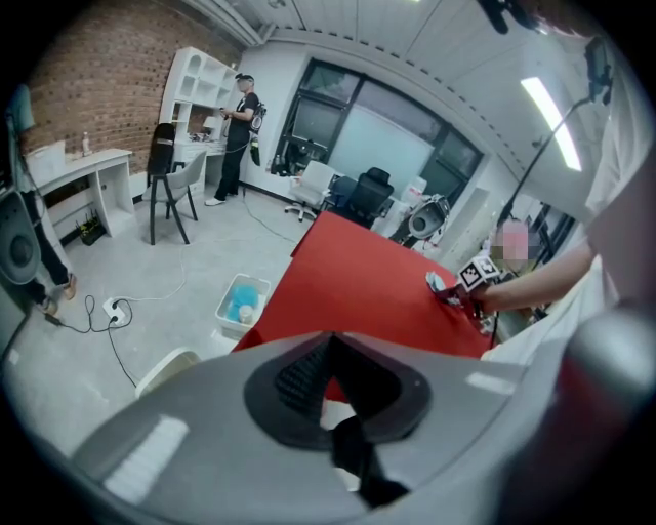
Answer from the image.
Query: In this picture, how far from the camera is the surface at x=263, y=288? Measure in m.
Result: About 1.053 metres.
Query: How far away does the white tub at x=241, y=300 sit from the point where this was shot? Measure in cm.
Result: About 90.8 centimetres.
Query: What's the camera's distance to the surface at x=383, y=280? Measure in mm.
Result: About 420 millimetres.
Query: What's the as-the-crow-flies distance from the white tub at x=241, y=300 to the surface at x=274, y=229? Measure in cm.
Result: About 115.5 centimetres.
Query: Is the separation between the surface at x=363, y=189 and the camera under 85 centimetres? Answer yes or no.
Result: No.
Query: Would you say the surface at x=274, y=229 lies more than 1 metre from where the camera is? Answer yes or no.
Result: Yes.
